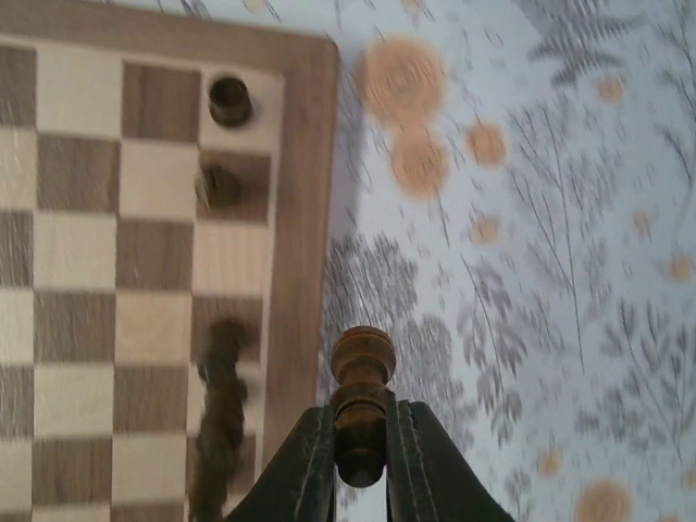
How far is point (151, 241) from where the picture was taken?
0.193m

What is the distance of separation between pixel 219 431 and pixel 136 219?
0.091 m

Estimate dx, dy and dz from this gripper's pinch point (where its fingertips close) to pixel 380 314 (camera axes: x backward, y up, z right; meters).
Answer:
(-0.146, 0.007, 0.012)

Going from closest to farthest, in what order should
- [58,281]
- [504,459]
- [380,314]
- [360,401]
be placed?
[360,401] → [58,281] → [380,314] → [504,459]

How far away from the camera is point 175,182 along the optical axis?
19.3cm

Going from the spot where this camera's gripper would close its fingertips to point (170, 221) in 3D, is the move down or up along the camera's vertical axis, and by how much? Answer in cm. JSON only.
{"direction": "up", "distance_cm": 5.1}

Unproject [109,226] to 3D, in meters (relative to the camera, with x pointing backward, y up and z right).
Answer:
(-0.189, 0.014, -0.096)

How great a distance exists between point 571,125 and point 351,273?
5.74 inches

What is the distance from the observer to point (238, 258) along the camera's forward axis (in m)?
0.200

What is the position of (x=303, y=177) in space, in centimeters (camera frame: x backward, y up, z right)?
(-20.3, 3.6, -1.9)

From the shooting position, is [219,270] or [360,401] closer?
[360,401]

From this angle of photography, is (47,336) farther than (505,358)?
No

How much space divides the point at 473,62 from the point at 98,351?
0.730ft

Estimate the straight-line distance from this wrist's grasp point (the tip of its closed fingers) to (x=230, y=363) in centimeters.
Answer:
11.7

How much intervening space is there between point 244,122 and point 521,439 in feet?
0.739

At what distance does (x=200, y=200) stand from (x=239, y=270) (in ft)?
0.109

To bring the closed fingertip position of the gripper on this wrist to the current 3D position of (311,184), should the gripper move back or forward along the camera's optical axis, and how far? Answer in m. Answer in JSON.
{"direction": "forward", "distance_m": 0.109}

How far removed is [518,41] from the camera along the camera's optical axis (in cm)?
24.2

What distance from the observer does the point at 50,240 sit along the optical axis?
0.608 ft

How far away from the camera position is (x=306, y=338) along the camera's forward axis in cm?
20.9

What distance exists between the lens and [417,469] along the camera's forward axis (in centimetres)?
6.6

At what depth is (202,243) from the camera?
0.197 m

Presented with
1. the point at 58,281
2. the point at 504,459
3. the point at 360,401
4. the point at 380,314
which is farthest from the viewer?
the point at 504,459

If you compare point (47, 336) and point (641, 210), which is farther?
point (641, 210)

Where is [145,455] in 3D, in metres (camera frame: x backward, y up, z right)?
(-0.200, -0.083, -0.087)

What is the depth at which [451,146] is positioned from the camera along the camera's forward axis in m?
0.240

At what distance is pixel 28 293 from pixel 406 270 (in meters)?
0.166
